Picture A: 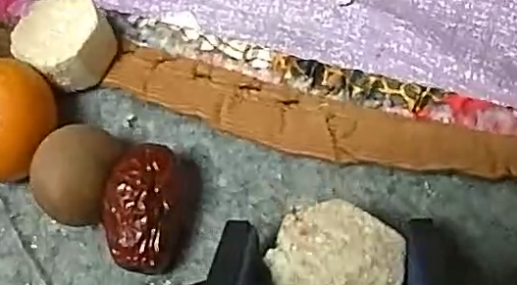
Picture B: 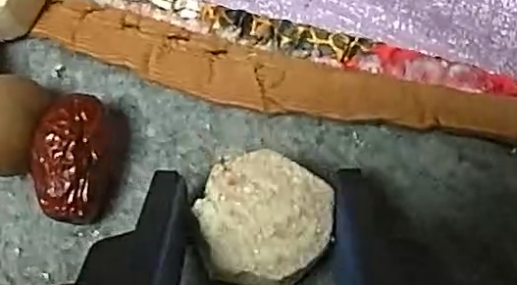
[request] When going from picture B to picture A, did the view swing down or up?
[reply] Up.
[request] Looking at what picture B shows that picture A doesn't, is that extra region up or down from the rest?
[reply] Down.
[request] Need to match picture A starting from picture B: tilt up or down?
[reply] Up.
